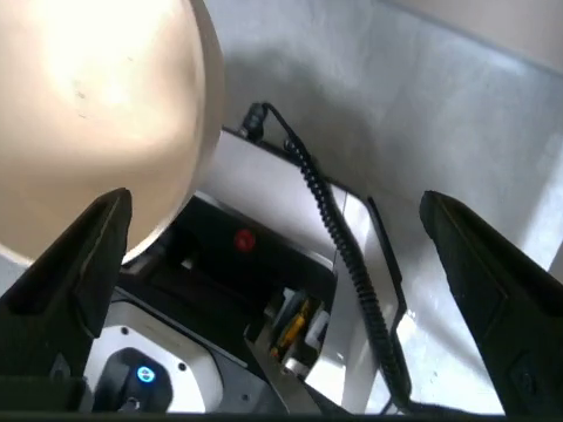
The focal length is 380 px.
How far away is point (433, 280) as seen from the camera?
2.175 ft

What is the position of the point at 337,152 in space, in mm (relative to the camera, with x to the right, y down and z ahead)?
(100, -106, 712)

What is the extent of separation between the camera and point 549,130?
60.2 centimetres

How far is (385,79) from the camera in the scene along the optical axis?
0.66 m

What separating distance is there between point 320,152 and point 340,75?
13.9 centimetres

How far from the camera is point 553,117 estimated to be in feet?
1.91

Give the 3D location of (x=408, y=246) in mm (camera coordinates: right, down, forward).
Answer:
(223, 63, 699)

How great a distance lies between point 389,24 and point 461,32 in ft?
0.49

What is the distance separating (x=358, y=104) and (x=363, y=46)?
96mm

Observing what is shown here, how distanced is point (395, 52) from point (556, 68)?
0.758 feet

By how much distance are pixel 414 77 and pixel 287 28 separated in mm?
238

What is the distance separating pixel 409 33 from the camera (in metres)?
0.62

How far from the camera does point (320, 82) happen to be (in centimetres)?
70.1

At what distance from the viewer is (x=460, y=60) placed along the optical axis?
609mm

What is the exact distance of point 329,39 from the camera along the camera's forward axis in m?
0.68

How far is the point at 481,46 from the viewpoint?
511mm

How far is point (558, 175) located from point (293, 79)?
45.1 centimetres

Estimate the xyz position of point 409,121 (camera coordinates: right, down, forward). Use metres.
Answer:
(0.214, -0.150, 0.663)
